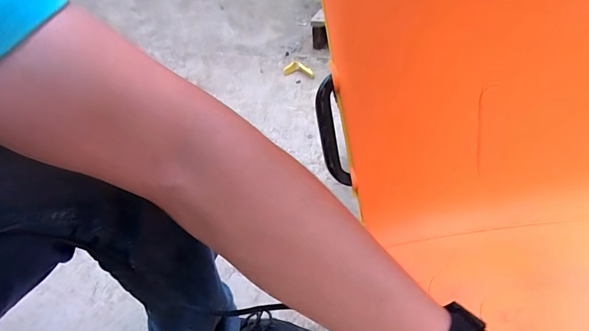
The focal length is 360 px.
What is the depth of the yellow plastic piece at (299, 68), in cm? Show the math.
Endpoints: (283, 70), (314, 73)
True size ≈ 10.9 cm
Apparent size = √((314 − 283)² + (73 − 70)²) = 31 px
Depth = focal length × true size ÷ apparent size = 360 × 10.9 ÷ 31 = 126.6 cm
